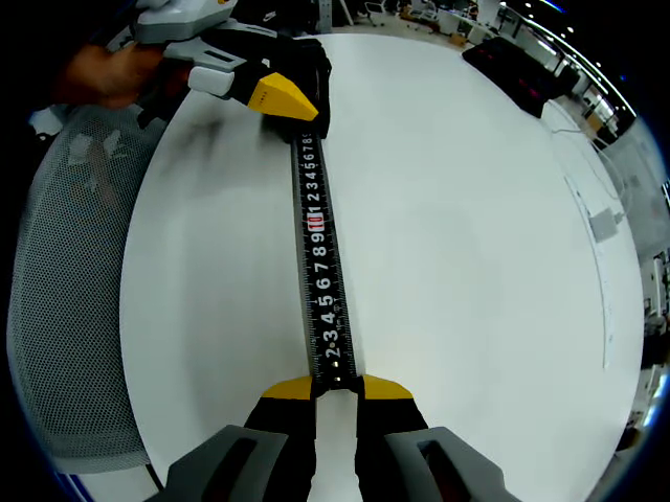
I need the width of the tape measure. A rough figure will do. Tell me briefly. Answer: About 23 millimetres across.
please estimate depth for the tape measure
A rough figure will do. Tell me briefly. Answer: About 121 millimetres.
